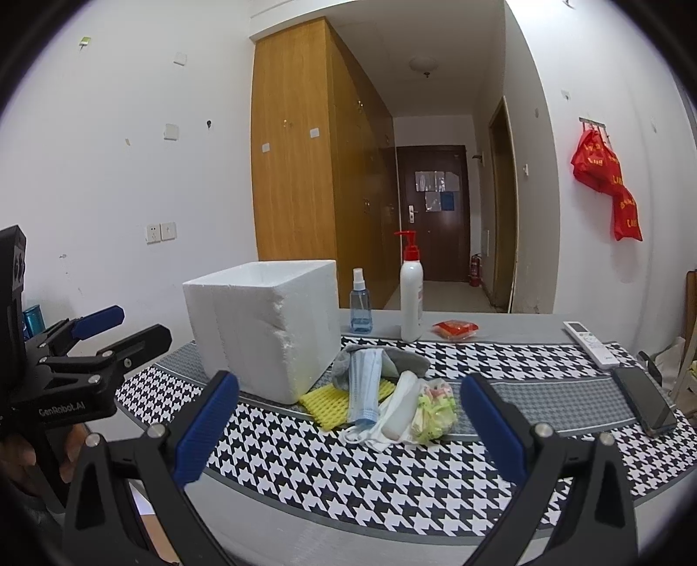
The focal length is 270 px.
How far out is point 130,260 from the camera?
867 millimetres

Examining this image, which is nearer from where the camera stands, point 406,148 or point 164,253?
point 164,253

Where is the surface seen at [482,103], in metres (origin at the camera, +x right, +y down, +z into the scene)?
(1.575, -2.271, 2.237)

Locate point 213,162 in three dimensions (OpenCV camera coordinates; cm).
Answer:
(-78.5, -77.8, 126.6)

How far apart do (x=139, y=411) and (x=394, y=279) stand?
10.957 ft

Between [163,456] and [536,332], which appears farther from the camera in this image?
[536,332]

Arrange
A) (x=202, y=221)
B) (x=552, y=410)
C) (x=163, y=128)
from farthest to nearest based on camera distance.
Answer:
(x=202, y=221) → (x=163, y=128) → (x=552, y=410)

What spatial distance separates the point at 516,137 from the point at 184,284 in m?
2.207

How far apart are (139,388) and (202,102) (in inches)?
60.97

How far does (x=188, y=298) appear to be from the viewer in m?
0.333

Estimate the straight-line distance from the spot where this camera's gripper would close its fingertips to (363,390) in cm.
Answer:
16.8

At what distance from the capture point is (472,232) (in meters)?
3.512

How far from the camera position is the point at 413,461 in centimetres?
22.3

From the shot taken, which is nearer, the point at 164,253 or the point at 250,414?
the point at 250,414

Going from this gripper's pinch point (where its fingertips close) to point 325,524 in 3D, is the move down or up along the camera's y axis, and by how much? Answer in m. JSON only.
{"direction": "down", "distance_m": 0.152}

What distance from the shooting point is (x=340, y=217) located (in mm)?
1605

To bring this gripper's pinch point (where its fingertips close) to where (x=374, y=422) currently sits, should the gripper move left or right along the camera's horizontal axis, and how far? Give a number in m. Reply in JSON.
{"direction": "right", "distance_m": 0.026}

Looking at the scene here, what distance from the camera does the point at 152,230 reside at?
3.164 ft

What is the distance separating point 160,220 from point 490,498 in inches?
56.34

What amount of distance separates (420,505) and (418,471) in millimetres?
41

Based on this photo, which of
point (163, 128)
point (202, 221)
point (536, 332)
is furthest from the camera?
point (202, 221)

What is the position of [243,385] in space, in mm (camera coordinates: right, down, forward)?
(-149, 126, 342)

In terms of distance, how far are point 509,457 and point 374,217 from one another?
8.179 ft

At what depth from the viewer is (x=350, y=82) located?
1622mm

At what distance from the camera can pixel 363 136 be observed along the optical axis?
201.6 cm

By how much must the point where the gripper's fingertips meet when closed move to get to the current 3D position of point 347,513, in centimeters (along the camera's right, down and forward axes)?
(-0.2, 14.7, 4.1)

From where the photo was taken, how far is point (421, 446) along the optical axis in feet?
0.794
